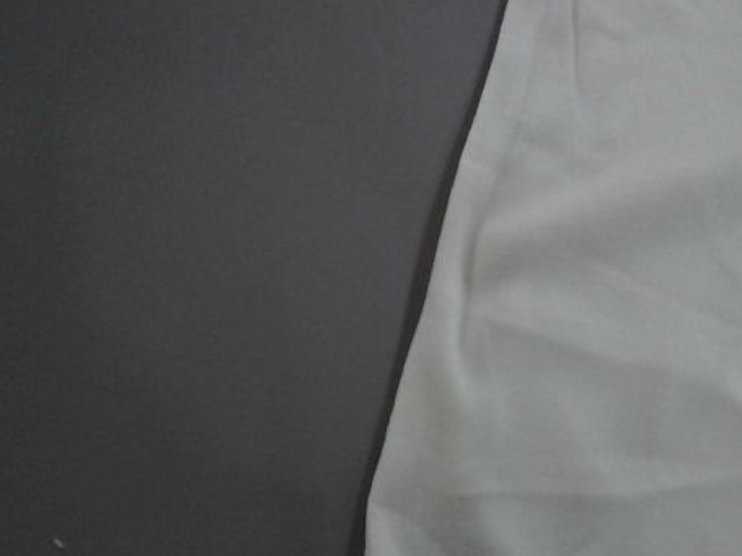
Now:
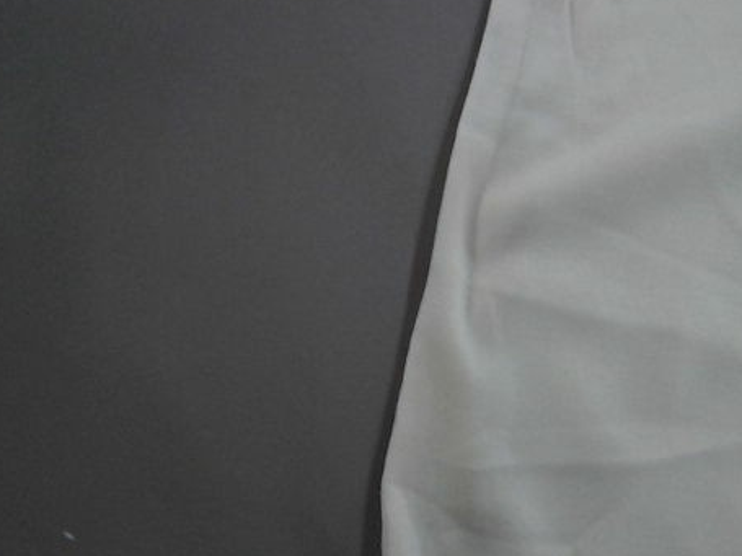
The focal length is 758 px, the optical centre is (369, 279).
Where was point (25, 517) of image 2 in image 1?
[16, 521]
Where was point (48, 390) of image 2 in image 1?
[45, 396]
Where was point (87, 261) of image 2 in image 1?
[90, 271]
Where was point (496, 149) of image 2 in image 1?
[496, 180]
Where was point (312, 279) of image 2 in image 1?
[310, 300]
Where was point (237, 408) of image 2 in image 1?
[230, 423]
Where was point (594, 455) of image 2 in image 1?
[578, 486]
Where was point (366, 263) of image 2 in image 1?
[363, 286]
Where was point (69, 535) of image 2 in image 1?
[58, 541]
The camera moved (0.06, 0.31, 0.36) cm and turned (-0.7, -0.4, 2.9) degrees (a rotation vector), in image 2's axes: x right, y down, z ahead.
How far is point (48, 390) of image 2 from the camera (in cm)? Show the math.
In image 1: (45, 396)
Lens distortion: small
Without the rotation = (45, 396) rotated by (0.7, 0.4, -2.9) degrees = (58, 402)
Parallax in y = 402 - 390 = 12 px
Pixels from centre = 402 - 279 = 123 px
Depth = (focal length * move down - pixels from centre * move ahead) / parallax = (758 * 0.31 - 123 * 0.36) / 12 = (234.98 - 44.28) / 12 = 190.7 / 12 = 15.9 cm
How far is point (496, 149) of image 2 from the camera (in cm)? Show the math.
In image 1: (496, 180)
Lens distortion: small
Without the rotation = (496, 180) rotated by (0.7, 0.4, -2.9) degrees = (496, 164)
Parallax in y = 164 - 149 = 15 px
Pixels from centre = 164 - 279 = -115 px
Depth = (focal length * move down - pixels from centre * move ahead) / parallax = (758 * 0.31 - (-115) * 0.36) / 15 = (234.98 - (-41.4)) / 15 = 276.38 / 15 = 18.4 cm
